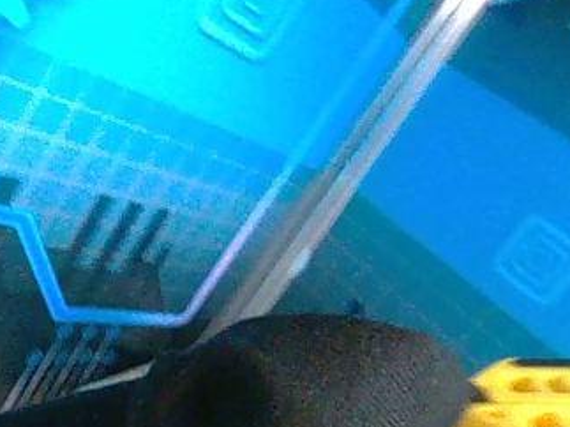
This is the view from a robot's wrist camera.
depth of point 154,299 It's roughly 32.0 in from the lens.
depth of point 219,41 It's roughly 25.3 in from the lens.
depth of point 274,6 It's roughly 26.0 in from the lens.
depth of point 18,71 It's roughly 20.4 in from the lens.
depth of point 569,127 It's roughly 30.0 in from the lens.
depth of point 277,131 It's roughly 30.8 in from the lens.
